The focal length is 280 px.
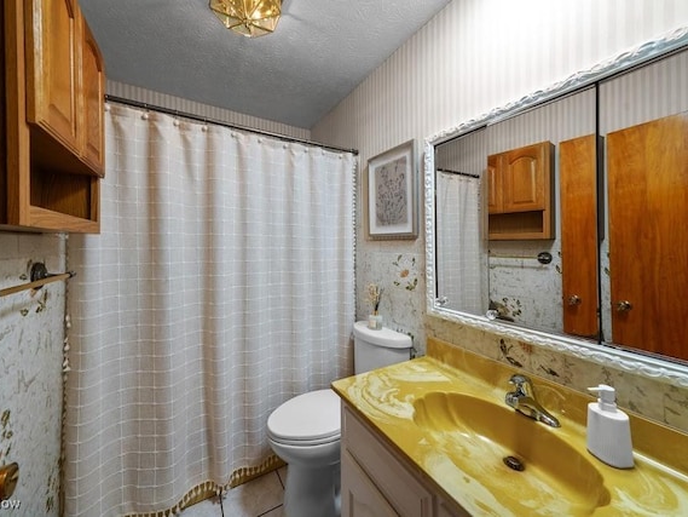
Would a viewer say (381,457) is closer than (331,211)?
Yes

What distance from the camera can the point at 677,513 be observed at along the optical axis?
0.55 meters

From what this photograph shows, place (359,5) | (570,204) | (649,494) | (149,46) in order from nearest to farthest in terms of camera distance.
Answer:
1. (649,494)
2. (570,204)
3. (359,5)
4. (149,46)

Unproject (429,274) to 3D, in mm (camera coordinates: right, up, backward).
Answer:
(395, -73, -1315)

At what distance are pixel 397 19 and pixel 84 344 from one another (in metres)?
1.93

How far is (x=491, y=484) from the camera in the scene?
63 cm

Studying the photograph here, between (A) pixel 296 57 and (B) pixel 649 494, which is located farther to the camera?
(A) pixel 296 57

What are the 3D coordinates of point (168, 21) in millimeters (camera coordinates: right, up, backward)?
(-815, 1100, -1303)

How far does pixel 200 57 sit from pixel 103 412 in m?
1.80

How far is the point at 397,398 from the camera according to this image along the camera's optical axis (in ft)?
3.11

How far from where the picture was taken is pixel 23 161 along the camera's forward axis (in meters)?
0.53

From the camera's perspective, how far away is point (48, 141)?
2.14ft

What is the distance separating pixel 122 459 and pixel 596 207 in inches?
79.6

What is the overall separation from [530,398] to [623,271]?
0.44 m

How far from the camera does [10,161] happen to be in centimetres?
51

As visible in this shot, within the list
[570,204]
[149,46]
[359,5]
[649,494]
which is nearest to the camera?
[649,494]

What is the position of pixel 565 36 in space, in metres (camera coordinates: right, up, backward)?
(0.67, 0.67, -0.87)

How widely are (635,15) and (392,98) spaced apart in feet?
3.14

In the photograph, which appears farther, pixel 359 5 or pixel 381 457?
pixel 359 5

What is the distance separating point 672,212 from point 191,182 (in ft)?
5.51

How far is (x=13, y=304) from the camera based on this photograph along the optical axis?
0.79m

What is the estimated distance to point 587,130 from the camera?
83cm

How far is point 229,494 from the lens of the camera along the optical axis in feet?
4.74
